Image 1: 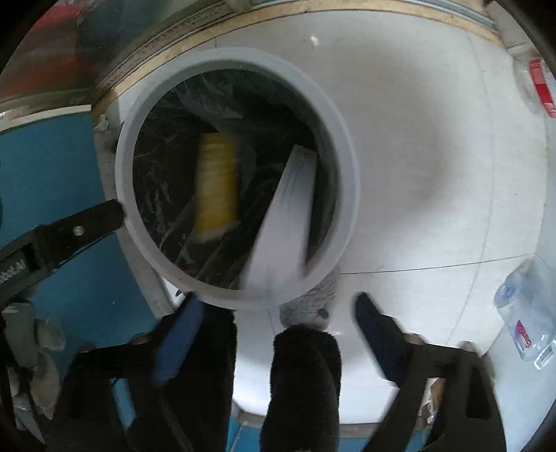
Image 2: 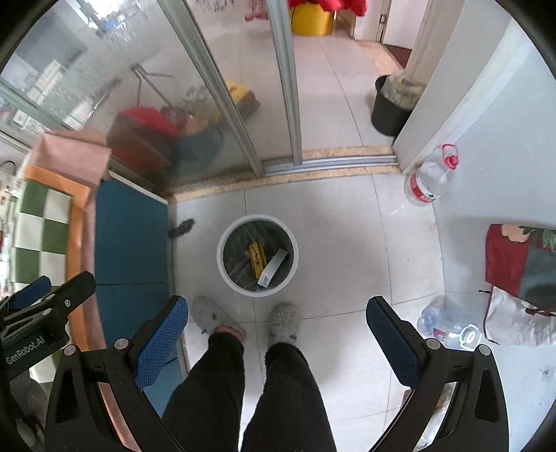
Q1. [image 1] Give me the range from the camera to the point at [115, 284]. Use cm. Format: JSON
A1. {"answer_cm": 52.9}

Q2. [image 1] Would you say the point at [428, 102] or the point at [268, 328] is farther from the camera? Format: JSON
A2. {"answer": "point at [268, 328]"}

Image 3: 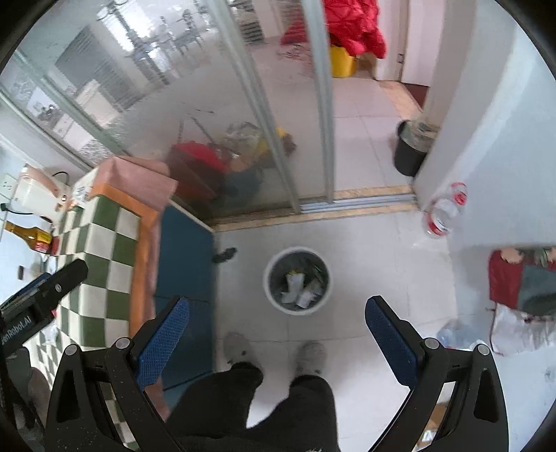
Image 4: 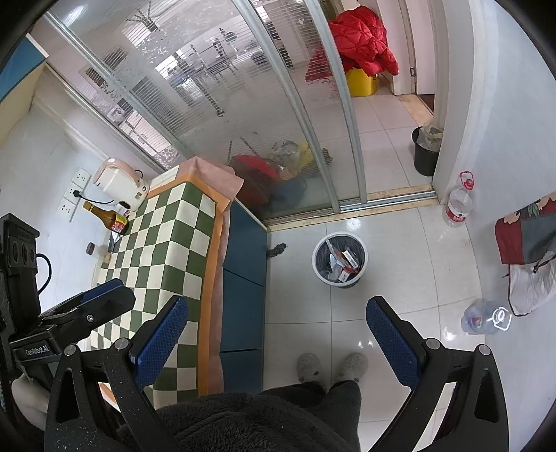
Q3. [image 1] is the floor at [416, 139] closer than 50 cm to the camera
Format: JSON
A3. {"answer": true}

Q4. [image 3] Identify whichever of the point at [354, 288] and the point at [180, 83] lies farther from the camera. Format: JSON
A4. {"answer": "point at [354, 288]"}

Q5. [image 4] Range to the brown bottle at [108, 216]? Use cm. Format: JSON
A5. {"answer_cm": 72.3}

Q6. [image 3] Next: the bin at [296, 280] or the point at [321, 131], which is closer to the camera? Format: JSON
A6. {"answer": "point at [321, 131]"}

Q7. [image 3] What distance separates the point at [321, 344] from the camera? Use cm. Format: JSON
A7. {"answer_cm": 92.2}

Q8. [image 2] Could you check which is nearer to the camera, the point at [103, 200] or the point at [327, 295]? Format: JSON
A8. {"answer": "point at [103, 200]"}

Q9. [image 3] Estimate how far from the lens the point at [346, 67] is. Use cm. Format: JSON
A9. {"answer_cm": 140.9}

